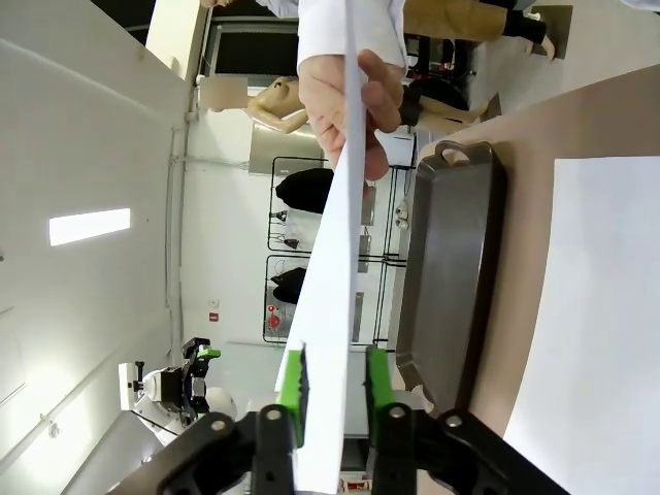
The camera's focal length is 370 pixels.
For this image, determine the depth of the point at column 175, row 194. Answer: Roughly 4.08 metres.
How far from the camera would you say the point at column 106, row 340 is? Answer: Roughly 2.68 metres.
Give the 3D distance separating the point at column 175, row 194 and the point at column 127, row 107. Answer: Roughly 1.54 metres.
